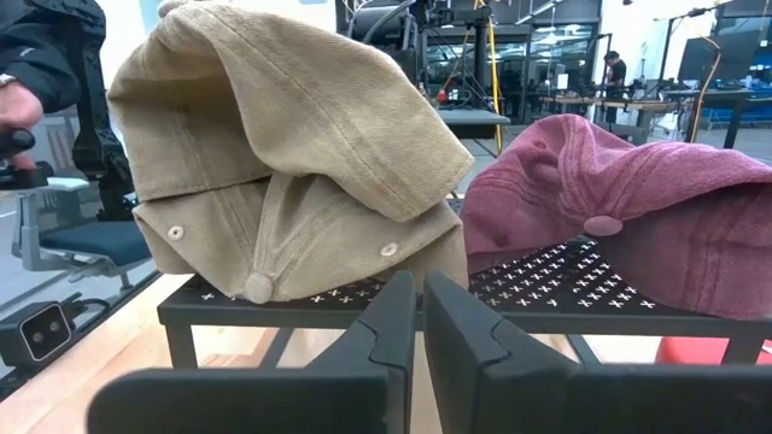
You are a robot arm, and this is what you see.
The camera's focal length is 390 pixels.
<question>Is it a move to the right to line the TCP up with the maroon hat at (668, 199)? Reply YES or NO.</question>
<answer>YES.</answer>
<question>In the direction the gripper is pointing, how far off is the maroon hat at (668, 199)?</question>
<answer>About 95 mm.</answer>
